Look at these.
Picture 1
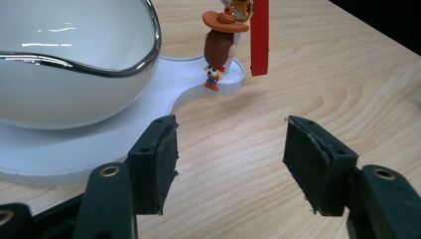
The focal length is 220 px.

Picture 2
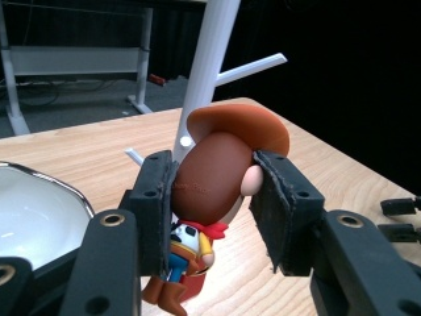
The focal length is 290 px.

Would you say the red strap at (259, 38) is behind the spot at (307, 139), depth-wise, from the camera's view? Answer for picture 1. Yep.
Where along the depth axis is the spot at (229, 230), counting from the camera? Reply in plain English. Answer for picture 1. Roughly 0.15 metres.
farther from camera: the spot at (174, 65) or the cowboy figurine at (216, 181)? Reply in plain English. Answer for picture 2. It would be the spot at (174, 65).
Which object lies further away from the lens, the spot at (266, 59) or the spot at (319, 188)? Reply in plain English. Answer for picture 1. The farther one is the spot at (266, 59).
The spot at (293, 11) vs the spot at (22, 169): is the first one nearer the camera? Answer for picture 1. Nope.
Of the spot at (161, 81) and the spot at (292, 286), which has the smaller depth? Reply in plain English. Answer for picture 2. The spot at (292, 286), it seems.
